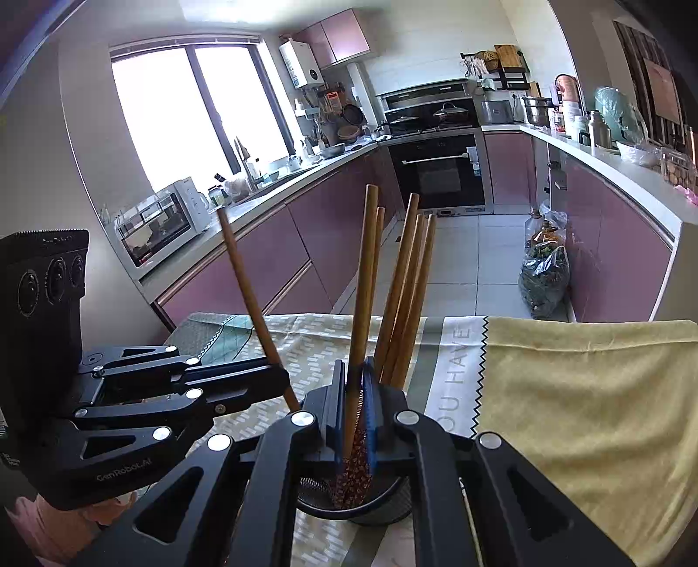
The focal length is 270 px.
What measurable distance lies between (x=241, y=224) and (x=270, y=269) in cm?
23.2

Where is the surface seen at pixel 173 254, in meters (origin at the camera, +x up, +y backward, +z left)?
(0.188, -0.870, 0.693)

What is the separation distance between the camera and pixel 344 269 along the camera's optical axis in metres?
1.637

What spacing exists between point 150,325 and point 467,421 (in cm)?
72.8

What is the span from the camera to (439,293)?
1.493 metres

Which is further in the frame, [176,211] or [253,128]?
[253,128]

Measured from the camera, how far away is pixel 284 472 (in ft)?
0.185

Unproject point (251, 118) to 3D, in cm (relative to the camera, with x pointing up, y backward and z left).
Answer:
(149.8, -170.5, 81.5)

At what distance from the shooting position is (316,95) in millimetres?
2050

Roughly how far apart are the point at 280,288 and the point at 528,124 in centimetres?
208.0

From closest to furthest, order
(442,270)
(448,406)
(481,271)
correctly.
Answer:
(448,406) → (481,271) → (442,270)

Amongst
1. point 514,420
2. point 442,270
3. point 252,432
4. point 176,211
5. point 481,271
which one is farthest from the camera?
point 442,270

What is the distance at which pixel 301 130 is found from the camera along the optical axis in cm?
199.3

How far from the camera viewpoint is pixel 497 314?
47.92 inches

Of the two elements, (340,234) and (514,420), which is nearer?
(514,420)

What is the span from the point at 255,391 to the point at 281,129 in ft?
8.358

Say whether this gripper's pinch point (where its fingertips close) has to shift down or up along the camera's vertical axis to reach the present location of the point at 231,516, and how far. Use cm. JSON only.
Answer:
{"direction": "down", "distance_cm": 2.3}

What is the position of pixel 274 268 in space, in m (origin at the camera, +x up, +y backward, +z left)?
(0.145, -1.107, 0.325)

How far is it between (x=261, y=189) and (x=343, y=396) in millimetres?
1714

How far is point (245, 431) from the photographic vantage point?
27.2 cm

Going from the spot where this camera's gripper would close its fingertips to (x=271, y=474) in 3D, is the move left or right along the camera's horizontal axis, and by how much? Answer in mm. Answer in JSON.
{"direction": "left", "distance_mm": 21}

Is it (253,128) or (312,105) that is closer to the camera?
(253,128)

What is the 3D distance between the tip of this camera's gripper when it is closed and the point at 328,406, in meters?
0.042

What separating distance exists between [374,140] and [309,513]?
2455 millimetres

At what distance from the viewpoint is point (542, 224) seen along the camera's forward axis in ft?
3.878

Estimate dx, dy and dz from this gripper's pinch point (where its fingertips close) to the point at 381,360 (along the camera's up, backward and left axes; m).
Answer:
(0.006, -0.007, -0.015)

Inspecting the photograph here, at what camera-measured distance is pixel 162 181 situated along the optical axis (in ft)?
3.722
